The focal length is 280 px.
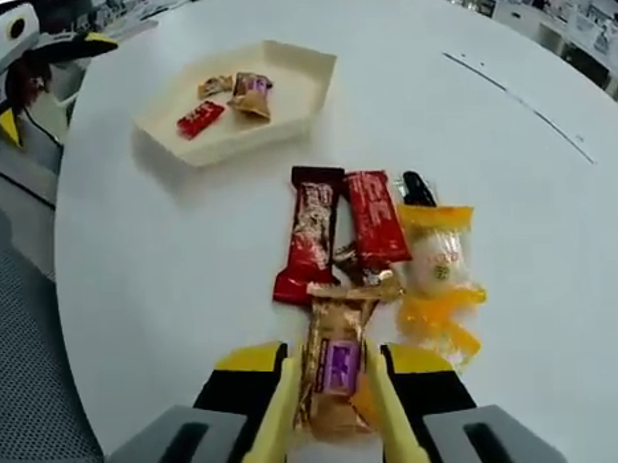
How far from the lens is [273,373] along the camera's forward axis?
0.080 meters

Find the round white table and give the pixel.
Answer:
[580, 236]

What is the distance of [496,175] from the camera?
0.206m

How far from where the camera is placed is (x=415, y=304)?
146 millimetres

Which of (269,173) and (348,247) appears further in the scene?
(269,173)

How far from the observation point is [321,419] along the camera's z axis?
11.7 centimetres

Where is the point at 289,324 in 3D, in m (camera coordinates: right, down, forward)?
(-0.012, 0.053, 0.153)

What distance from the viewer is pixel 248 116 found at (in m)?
0.247

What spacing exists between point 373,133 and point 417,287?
15.0 cm

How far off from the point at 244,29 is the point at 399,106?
380mm

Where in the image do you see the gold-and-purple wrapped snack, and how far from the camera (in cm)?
(337, 362), 12.6 cm

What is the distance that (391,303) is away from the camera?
154 millimetres

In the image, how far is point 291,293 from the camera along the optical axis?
0.509 ft

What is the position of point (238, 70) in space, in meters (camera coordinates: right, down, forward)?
(-0.094, -0.200, 0.304)

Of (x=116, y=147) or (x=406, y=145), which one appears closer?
(x=406, y=145)

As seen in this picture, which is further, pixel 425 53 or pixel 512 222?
pixel 425 53

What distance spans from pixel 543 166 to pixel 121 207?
16.22 inches

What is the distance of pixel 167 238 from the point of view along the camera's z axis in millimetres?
187

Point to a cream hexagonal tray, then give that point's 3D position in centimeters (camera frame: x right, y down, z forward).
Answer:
(295, 104), at (-1.6, -12.4, 25.5)

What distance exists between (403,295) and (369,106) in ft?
0.642
